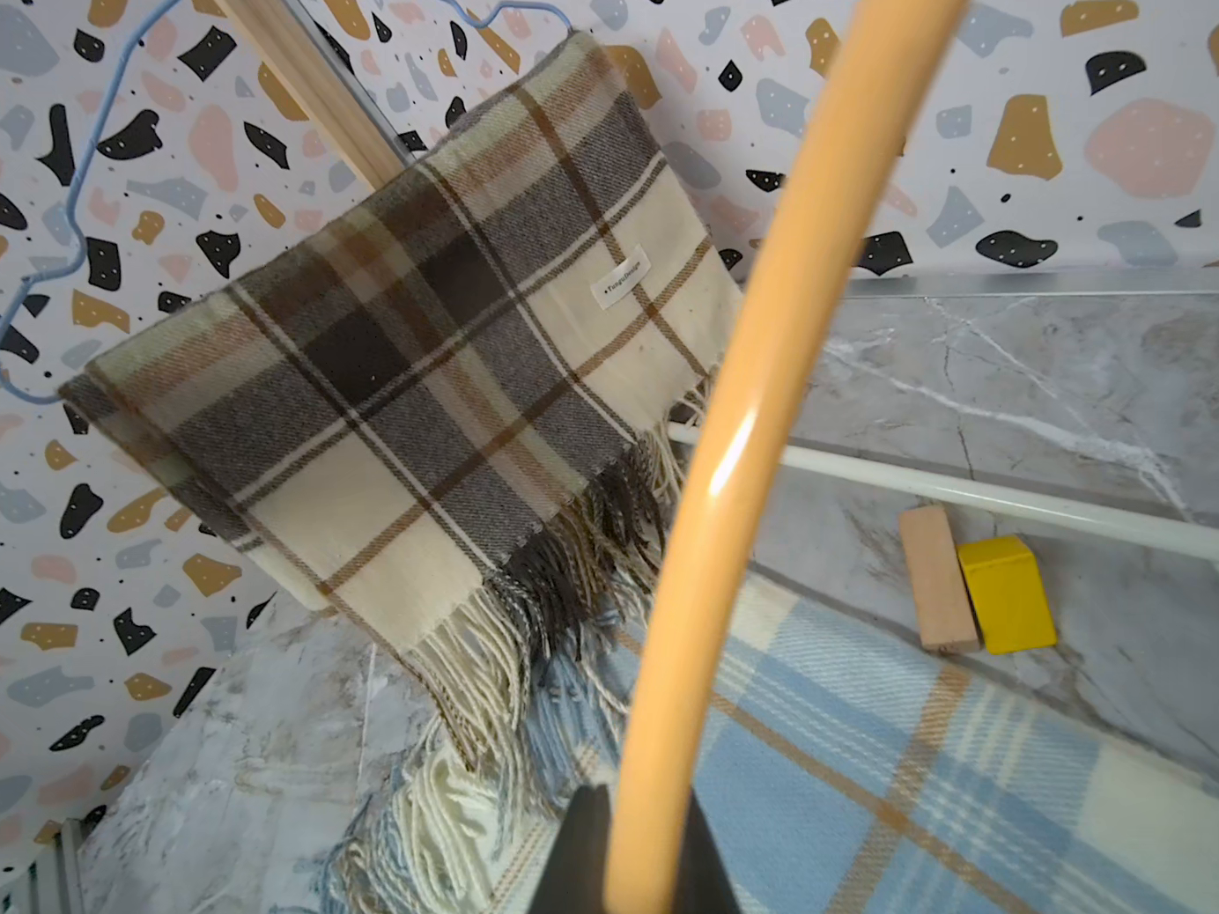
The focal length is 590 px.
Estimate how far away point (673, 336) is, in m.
0.465
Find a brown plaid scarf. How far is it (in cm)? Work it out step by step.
Position in the image: (397, 412)
Edges: (290, 590), (674, 175)
Size in pixels = sqrt((674 - 290)**2 + (590 - 175)**2) = 565 px
True size ~ 37.7 cm
Depth = focal length * true size / size in pixels = 590 * 37.7 / 565 = 39.4 cm
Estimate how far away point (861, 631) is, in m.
0.306
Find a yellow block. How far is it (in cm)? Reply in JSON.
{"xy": [1002, 578], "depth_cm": 27.8}
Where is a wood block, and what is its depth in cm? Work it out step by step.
Position in the image: (926, 534)
Edges: (921, 507), (952, 651)
Size in pixels = sqrt((952 - 921)**2 + (651 - 507)**2) = 147 px
True size ~ 7.4 cm
Depth = focal length * true size / size in pixels = 590 * 7.4 / 147 = 29.7 cm
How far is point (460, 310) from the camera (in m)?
0.392
